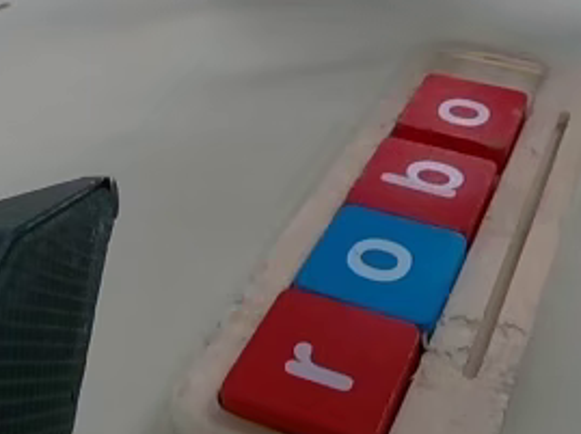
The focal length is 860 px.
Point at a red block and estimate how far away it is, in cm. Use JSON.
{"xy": [325, 370], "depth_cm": 17.5}
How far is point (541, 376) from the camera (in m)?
0.193
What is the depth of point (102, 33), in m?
0.317
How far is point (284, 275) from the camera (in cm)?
20.1
